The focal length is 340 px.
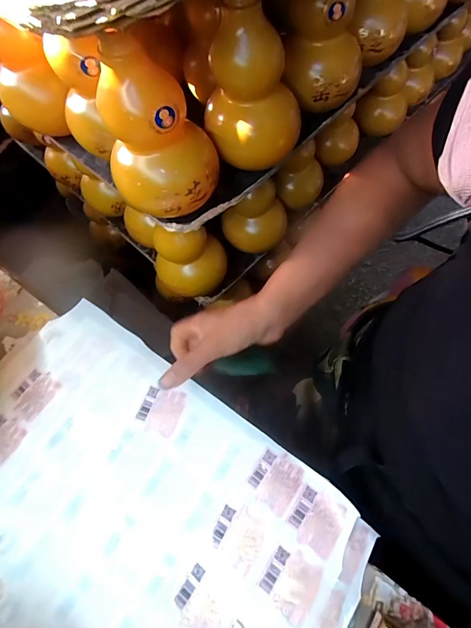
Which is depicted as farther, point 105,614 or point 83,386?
point 83,386

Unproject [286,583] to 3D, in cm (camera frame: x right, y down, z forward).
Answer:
(4.6, 22.3, 30.2)

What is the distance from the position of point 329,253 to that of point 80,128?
29.7 cm

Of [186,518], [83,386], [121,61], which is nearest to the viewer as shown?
[121,61]

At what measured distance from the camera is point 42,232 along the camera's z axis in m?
1.149

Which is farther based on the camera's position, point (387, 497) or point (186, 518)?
point (186, 518)

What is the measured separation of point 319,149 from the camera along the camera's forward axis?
1.899 ft

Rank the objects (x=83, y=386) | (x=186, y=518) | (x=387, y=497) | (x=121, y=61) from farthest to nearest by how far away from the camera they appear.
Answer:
(x=83, y=386) > (x=186, y=518) > (x=387, y=497) > (x=121, y=61)

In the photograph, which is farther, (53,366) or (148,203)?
(53,366)

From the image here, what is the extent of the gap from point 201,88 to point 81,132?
14.5 centimetres

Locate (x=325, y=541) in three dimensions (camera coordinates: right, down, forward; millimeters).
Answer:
(80, 196, 307)

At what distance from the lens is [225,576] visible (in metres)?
0.315

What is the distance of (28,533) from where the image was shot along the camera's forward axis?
34.8 cm

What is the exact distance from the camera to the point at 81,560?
0.337m

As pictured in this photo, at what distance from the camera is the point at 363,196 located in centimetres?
31.0

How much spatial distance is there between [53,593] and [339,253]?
0.391 meters

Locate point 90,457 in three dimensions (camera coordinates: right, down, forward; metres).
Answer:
(-0.138, 0.137, 0.367)

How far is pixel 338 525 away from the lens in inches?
12.11

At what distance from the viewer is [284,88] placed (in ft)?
1.093

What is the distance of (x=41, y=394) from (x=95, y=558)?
0.546ft

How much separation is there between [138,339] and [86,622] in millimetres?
245

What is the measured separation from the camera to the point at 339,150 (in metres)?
0.587

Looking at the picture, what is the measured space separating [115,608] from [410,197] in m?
0.449
